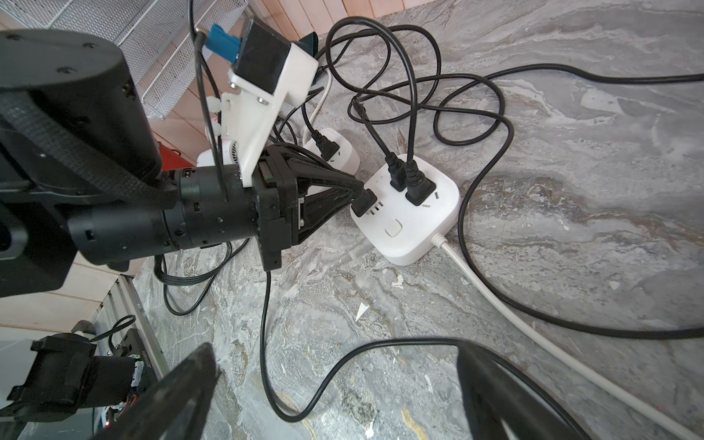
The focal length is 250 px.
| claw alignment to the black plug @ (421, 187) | 3.1 inches right and 0.3 inches up |
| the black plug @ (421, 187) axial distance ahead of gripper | 6.3 inches |
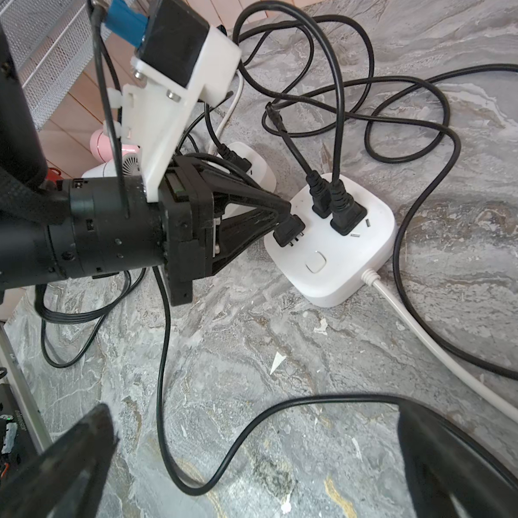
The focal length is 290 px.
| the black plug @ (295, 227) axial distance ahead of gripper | 7.0 inches |
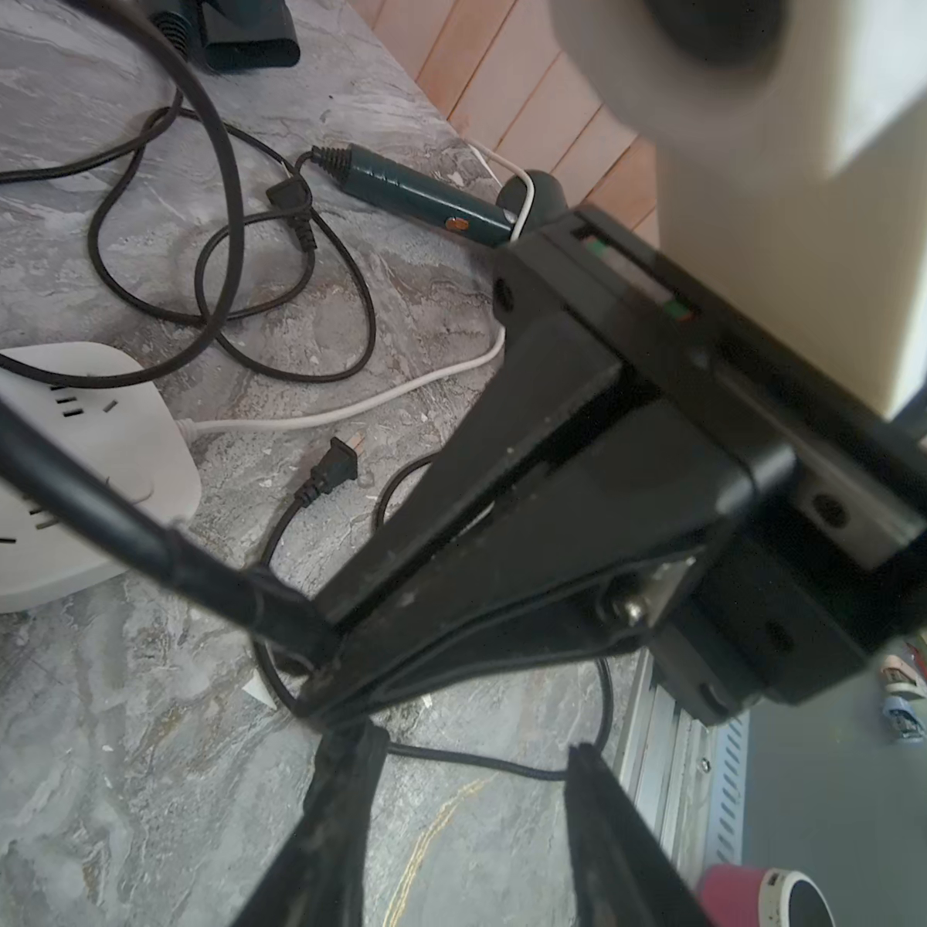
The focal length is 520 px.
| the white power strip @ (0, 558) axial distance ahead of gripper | 3.7 inches |
